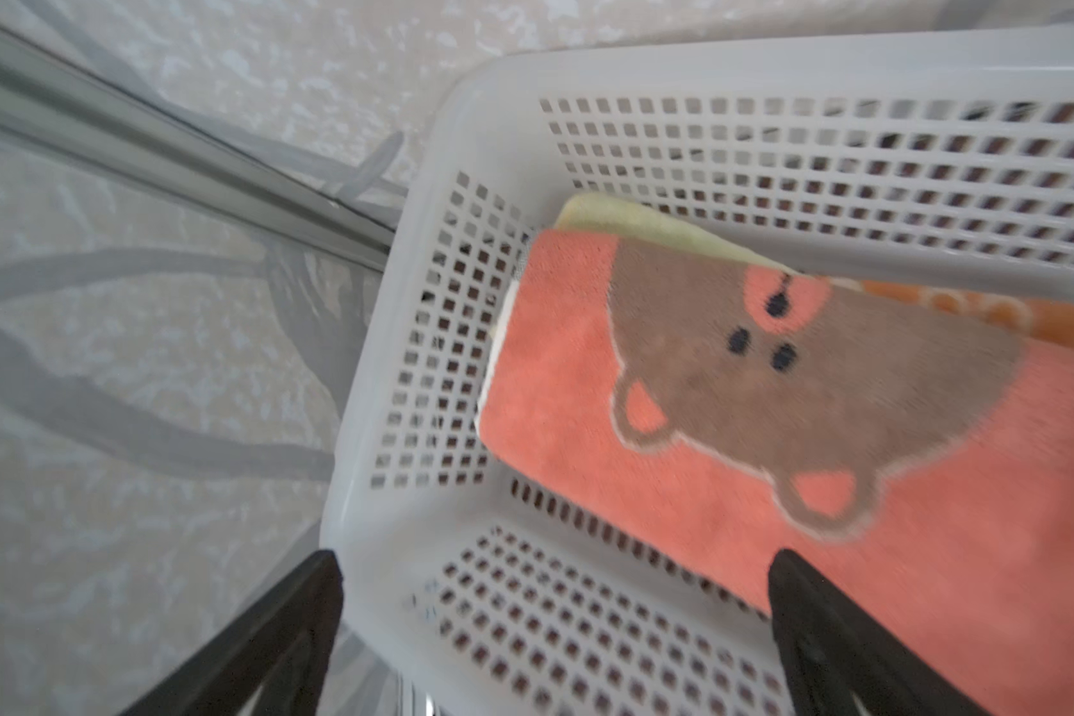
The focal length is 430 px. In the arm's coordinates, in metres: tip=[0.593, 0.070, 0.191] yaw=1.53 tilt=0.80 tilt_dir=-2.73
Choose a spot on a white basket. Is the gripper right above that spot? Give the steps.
White basket: at (944, 159)
Going straight down, the gripper lands at: (662, 502)
Error right in the picture ≈ 0.119 m
Error up in the picture ≈ 0.122 m
Picture right, in the arm's axes = (cos(yaw), sin(yaw)) = (cos(1.53), sin(1.53)) = (0.041, 0.999)
Picture up, in the arm's axes = (-sin(yaw), cos(yaw)) = (-0.999, 0.041)
Move = error right * picture right + error up * picture up = 0.119 * (0.041, 0.999) + 0.122 * (-0.999, 0.041) = (-0.117, 0.124) m
Target = tip + move = (0.593, 0.070) + (-0.117, 0.124) = (0.476, 0.194) m
Distance to move = sqrt((-0.117)^2 + 0.124^2) = 0.170 m
Lined up (within 0.02 m)? 0.170 >= 0.02, so no
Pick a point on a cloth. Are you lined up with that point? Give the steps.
Cloth: at (752, 409)
Going straight down, the gripper lands at: (662, 502)
Error right in the picture ≈ 0.043 m
Error up in the picture ≈ 0.039 m
Picture right, in the arm's axes = (cos(yaw), sin(yaw)) = (cos(1.53), sin(1.53)) = (0.041, 0.999)
Picture up, in the arm's axes = (-sin(yaw), cos(yaw)) = (-0.999, 0.041)
Move = error right * picture right + error up * picture up = 0.043 * (0.041, 0.999) + 0.039 * (-0.999, 0.041) = (-0.037, 0.045) m
Target = tip + move = (0.593, 0.070) + (-0.037, 0.045) = (0.556, 0.115) m
Distance to move = sqrt((-0.037)^2 + 0.045^2) = 0.058 m
Lined up (within 0.02 m)? 0.058 >= 0.02, so no
